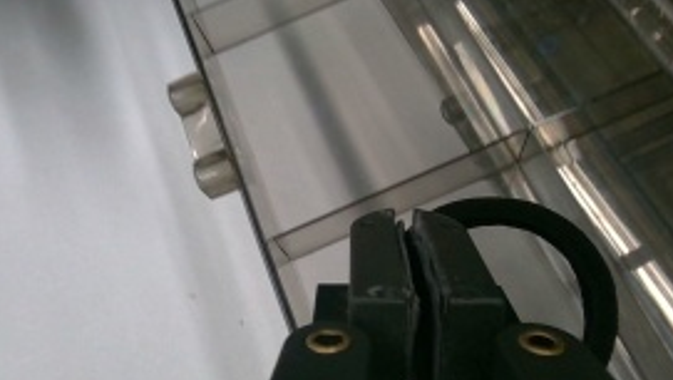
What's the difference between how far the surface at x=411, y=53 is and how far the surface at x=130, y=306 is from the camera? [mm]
36
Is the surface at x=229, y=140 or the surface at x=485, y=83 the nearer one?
surface at x=229, y=140
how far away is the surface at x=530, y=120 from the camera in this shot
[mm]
221
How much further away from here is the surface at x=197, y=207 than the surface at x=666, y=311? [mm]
39
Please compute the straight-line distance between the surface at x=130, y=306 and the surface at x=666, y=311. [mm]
197
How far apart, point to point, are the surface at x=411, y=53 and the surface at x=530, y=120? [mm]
61
